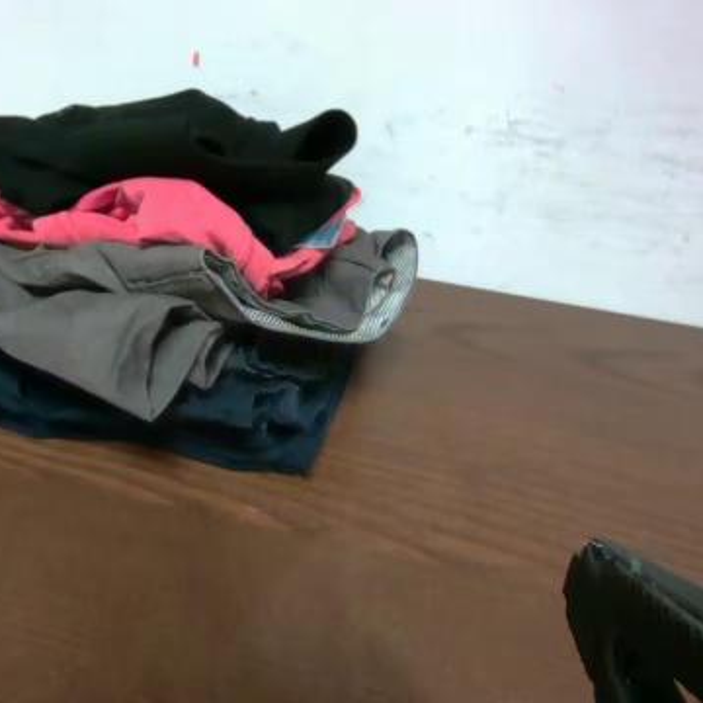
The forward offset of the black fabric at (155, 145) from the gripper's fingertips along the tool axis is 10.1 inches.
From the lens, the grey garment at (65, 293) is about 11.4 inches away.
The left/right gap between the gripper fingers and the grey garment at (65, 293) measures 3.7 inches left.
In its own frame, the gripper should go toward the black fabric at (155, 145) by 2.3 inches left and 1.0 inches up.
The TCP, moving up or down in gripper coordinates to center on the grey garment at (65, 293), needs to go 1.2 inches down.
